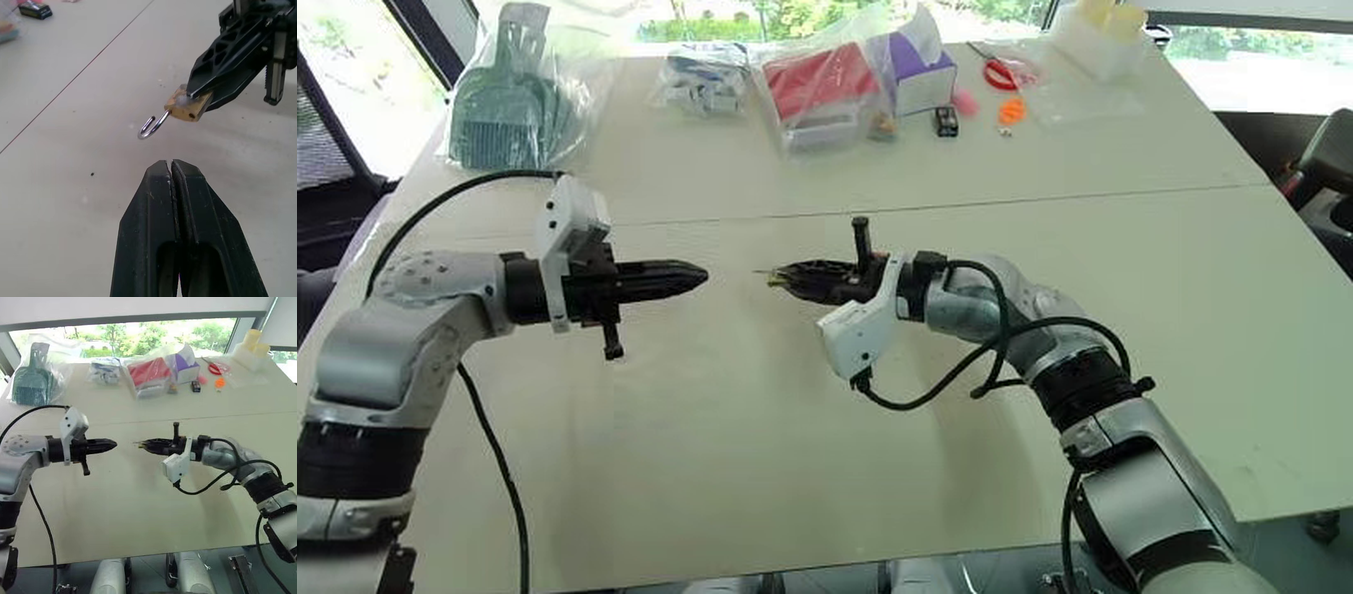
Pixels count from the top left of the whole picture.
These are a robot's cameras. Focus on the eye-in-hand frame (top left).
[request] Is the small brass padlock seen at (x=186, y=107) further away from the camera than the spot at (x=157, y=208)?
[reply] yes
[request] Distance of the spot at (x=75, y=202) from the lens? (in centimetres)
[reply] roughly 18.7 centimetres
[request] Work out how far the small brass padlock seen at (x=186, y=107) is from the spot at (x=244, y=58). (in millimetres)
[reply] roughly 44 millimetres
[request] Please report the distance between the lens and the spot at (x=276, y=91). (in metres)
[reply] roughly 0.182 metres
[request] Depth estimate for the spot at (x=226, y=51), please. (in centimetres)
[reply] roughly 14.0 centimetres
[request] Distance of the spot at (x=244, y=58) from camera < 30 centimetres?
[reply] yes
